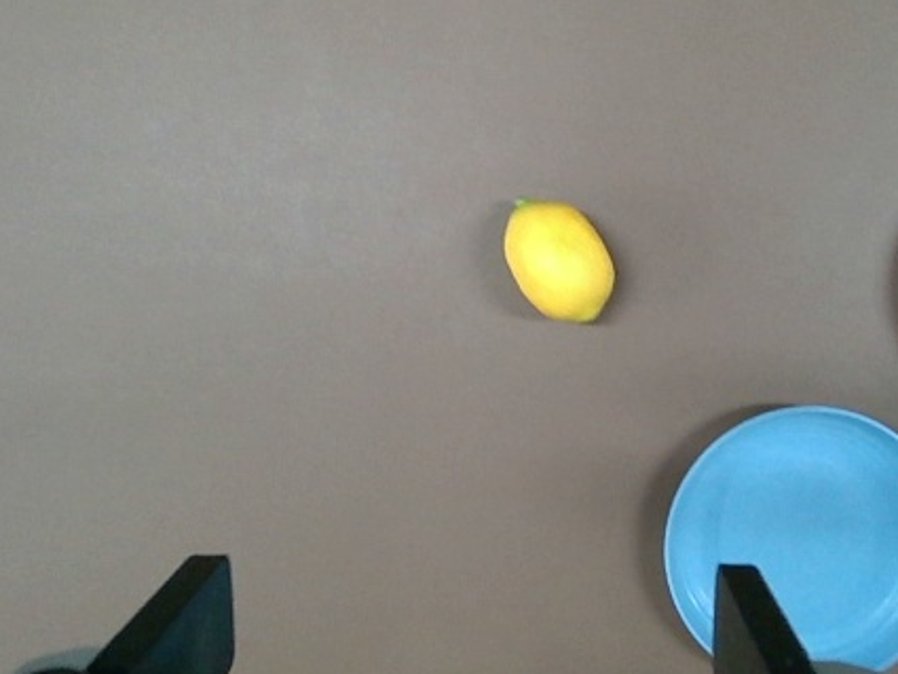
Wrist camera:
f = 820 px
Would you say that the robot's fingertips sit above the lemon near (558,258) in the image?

No

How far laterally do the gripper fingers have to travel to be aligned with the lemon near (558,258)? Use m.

Right by 0.030 m

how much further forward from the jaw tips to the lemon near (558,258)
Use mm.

About 361 mm

